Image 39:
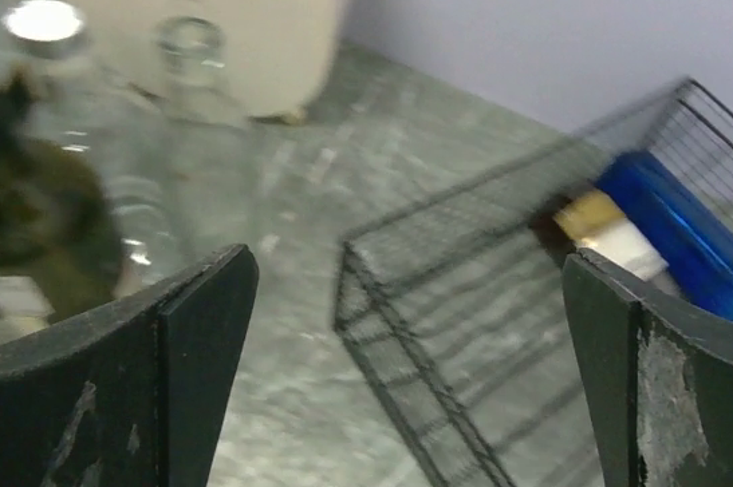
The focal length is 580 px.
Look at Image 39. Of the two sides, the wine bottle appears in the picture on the left.
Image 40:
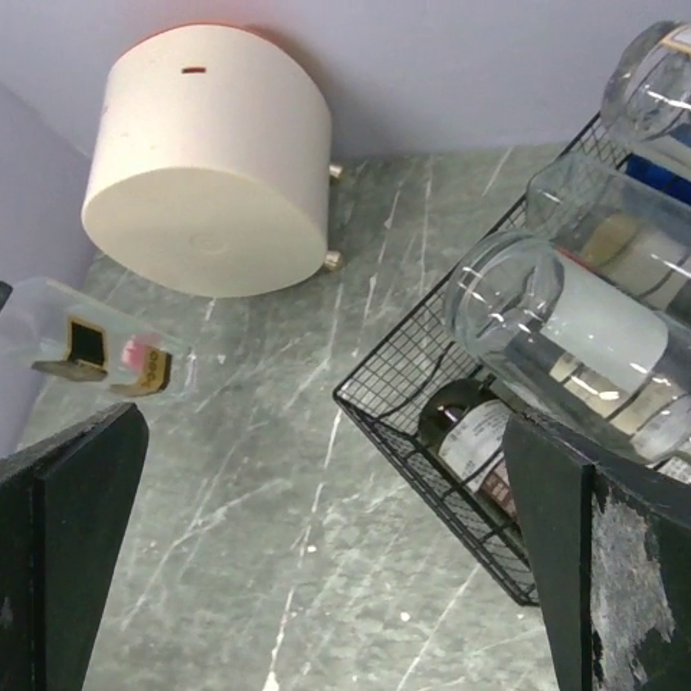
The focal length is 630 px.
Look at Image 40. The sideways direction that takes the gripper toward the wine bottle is right.
